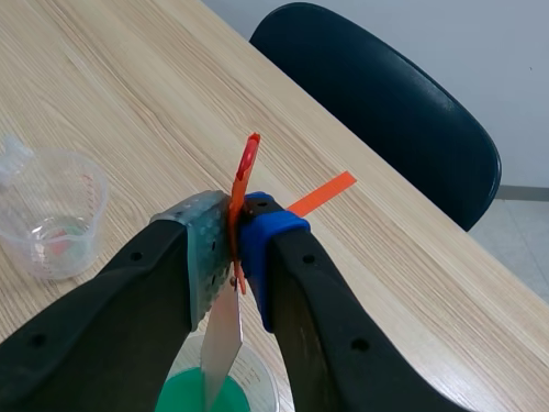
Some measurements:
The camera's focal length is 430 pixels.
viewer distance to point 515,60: 110 cm.
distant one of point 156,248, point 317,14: Point 317,14.
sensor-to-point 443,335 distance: 44 cm.
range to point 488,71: 112 cm.
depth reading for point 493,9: 97 cm.
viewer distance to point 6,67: 52 cm.
